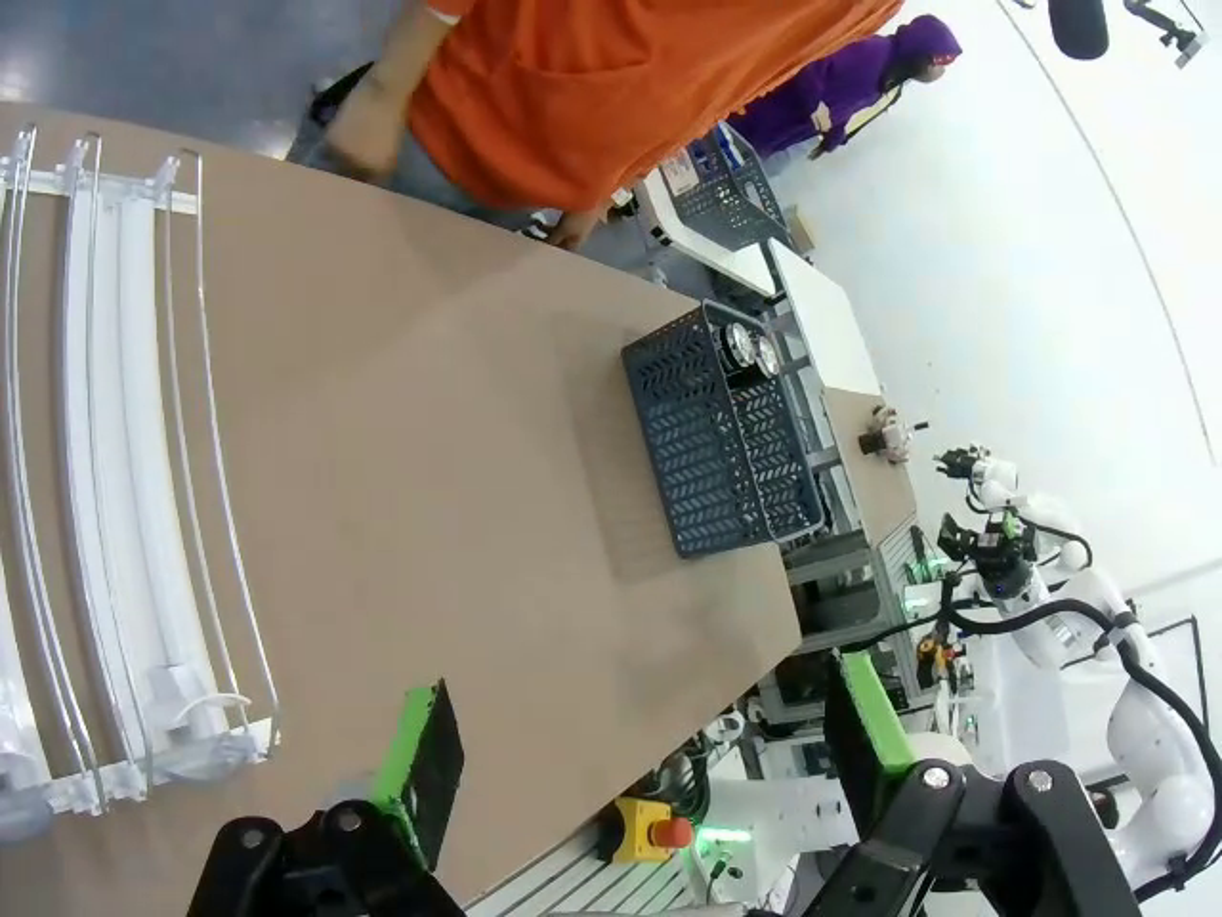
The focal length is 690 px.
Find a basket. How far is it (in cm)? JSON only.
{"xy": [736, 482], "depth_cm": 77.3}
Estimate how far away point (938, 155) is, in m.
3.612
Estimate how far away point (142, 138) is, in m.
0.364
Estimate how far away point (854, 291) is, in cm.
403.1
